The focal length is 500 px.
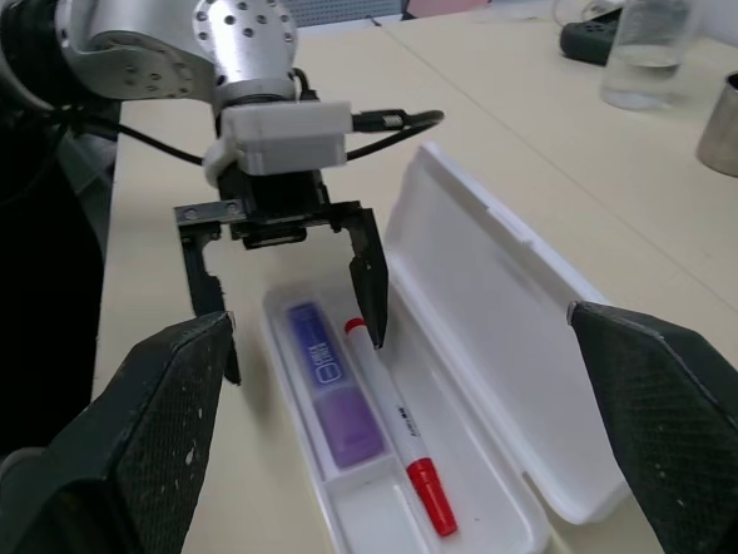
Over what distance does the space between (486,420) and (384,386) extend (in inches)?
2.26

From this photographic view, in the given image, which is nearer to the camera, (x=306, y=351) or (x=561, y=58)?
(x=306, y=351)

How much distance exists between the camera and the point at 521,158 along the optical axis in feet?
1.548

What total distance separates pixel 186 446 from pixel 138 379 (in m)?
0.015

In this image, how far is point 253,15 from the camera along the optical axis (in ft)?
0.847

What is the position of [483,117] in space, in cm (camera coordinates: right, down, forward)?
(12.5, -17.5, 54.0)

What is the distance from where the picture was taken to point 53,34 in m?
0.260

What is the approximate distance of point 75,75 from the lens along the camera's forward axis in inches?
10.64

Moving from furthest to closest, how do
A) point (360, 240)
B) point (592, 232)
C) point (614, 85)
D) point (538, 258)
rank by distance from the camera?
point (614, 85), point (592, 232), point (360, 240), point (538, 258)

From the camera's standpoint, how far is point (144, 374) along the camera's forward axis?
0.069 meters

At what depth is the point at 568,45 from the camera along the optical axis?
2.133ft

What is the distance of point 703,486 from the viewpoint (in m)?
0.064

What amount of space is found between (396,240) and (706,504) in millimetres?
271

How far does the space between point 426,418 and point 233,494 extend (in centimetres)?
10.6

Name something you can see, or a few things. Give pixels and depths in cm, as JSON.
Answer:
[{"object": "open pencil case", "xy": [486, 346], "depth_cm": 26.1}]

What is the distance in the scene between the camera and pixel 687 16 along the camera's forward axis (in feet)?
1.556

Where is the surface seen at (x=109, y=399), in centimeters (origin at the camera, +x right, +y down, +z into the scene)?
(-3.4, 1.6, 6.4)

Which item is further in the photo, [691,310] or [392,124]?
[691,310]
